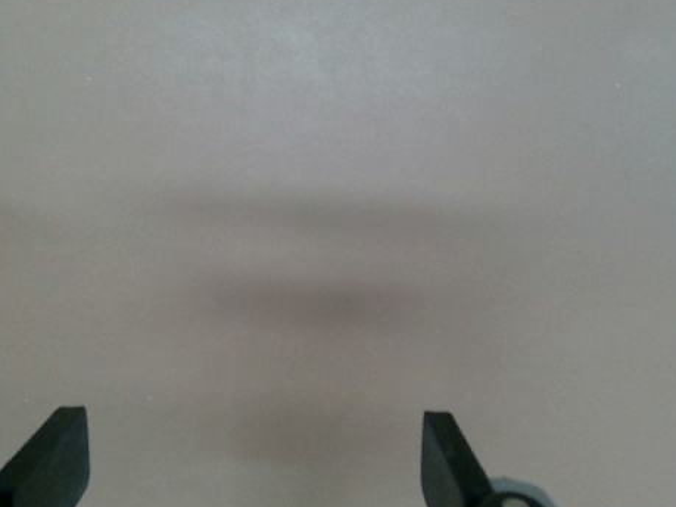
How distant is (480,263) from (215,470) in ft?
1.144

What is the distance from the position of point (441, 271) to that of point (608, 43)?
263 millimetres

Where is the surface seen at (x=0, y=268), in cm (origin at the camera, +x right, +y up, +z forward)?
(-33.1, -1.5, 56.1)

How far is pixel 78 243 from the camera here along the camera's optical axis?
0.560 m

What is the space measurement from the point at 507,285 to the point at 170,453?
0.387 meters

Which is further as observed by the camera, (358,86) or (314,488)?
(314,488)

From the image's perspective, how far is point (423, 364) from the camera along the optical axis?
616 millimetres

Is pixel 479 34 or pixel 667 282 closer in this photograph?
pixel 479 34

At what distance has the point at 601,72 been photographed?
552mm

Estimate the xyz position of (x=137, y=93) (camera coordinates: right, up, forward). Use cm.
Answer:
(-18.7, 14.9, 52.8)

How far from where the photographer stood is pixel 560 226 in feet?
1.923

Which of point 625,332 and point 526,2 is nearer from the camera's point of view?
point 526,2

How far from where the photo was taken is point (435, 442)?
0.433 feet

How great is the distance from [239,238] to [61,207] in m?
0.174

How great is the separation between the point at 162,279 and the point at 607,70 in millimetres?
469

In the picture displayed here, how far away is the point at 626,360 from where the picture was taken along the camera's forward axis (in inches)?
24.62

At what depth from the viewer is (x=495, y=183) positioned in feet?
1.876

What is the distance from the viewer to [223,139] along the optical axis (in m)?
0.544

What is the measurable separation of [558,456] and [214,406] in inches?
14.32

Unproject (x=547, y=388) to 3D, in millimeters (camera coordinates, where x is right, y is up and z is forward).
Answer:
(214, -137, 628)

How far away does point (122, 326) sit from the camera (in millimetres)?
585
